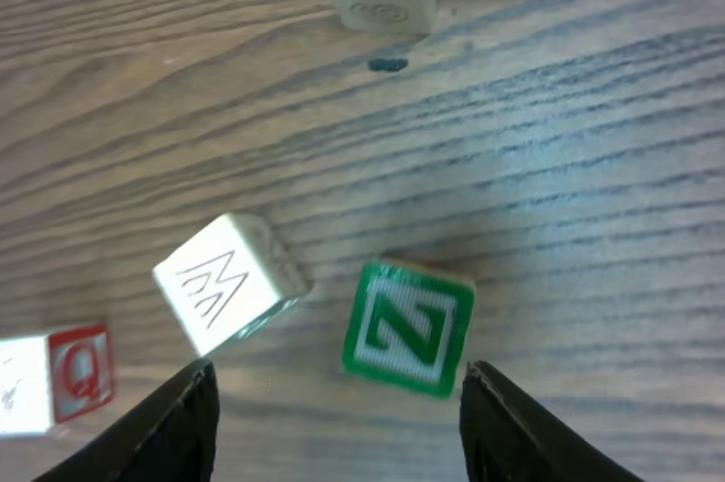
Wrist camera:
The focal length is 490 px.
Query: To tow the whitish block at pixel <231, 282> over to the teal-sided cube at pixel <413, 300>, which way should the robot drag it, right or left? Answer in JSON.
Result: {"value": "right"}
Query: Pushed sideways the long way to the frame's border, which border does the whitish block at pixel <231, 282> hit, left or right? Answer in JSON.
Result: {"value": "right"}
